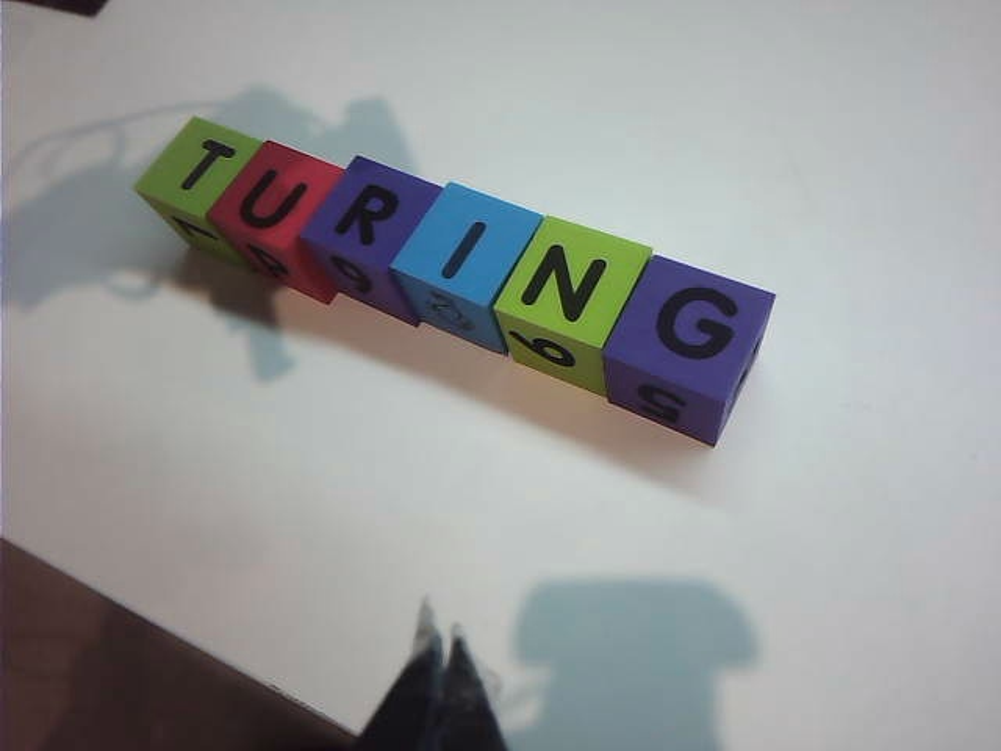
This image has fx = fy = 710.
If the gripper drifted off the lime green block located at [565, 296] and ended up over the red block located at [266, 207], which way did it drift, left or right? -> left
Reading the image from its right edge, does the lime green block located at [565, 296] come later than the red block located at [266, 207]? -> no
